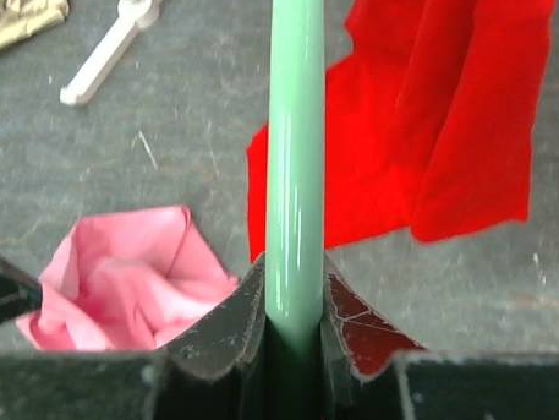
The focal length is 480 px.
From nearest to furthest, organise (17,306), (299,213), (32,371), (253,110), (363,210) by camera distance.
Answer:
(32,371), (299,213), (17,306), (363,210), (253,110)

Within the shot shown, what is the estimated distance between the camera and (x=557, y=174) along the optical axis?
0.52 m

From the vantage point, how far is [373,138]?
57.0cm

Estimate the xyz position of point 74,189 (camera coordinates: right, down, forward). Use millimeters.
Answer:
(-277, -28, 656)

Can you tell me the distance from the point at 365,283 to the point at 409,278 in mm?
48

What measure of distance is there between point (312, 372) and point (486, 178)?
27.8cm

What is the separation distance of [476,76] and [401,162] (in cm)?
24.6

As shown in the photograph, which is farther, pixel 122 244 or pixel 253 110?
pixel 253 110

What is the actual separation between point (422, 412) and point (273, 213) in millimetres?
66

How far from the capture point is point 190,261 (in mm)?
559

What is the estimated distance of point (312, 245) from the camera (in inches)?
3.76

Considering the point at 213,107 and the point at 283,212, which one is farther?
the point at 213,107

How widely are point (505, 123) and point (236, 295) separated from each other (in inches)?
9.32

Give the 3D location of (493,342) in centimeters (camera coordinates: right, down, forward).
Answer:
(21.5, 13.3, 46.8)

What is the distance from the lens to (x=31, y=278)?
43.5 centimetres

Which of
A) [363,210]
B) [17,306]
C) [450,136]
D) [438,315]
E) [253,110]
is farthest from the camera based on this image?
[253,110]

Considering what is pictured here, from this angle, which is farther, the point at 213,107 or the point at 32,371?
the point at 213,107

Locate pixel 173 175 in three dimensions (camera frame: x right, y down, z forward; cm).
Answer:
(-13.8, -4.5, 63.0)

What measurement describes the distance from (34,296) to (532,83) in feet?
1.39

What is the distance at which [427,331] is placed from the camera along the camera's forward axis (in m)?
0.49

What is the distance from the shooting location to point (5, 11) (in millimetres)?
763

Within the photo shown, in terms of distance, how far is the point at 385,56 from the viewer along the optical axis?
0.47 m

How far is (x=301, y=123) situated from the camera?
0.320 feet
